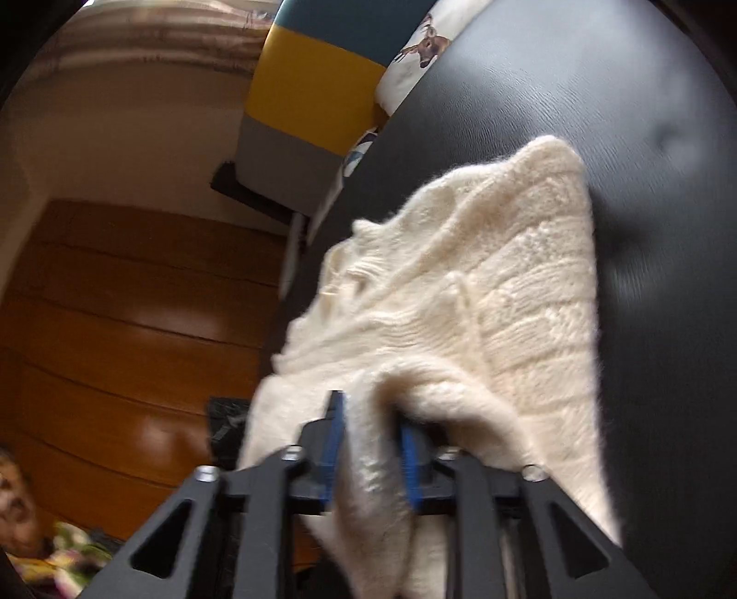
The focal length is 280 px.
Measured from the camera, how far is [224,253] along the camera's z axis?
1.51 meters

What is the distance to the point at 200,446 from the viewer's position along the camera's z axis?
1.07 metres

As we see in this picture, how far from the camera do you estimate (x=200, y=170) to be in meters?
1.17

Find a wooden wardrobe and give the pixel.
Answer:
[115, 322]

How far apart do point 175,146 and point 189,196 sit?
363mm

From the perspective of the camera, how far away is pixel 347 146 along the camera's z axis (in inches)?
34.20

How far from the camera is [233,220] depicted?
157.0cm

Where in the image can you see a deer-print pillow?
[428, 41]

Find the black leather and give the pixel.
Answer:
(645, 115)

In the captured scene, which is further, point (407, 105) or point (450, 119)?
point (407, 105)

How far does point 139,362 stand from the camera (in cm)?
104.8

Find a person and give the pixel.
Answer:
(18, 502)

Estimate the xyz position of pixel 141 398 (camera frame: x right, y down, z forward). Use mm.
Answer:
(-1072, 348, 994)

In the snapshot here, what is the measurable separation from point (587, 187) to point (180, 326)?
5.139ft

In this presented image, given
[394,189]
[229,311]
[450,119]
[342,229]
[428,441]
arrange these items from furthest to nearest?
[229,311] > [342,229] > [394,189] > [450,119] > [428,441]

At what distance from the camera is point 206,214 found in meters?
1.48

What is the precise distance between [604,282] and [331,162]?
3.479ft

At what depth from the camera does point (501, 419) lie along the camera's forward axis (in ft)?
0.26

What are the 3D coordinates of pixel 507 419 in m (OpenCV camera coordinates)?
(0.045, 0.030, 0.080)

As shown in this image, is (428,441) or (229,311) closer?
(428,441)

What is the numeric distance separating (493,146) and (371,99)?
2.620 ft
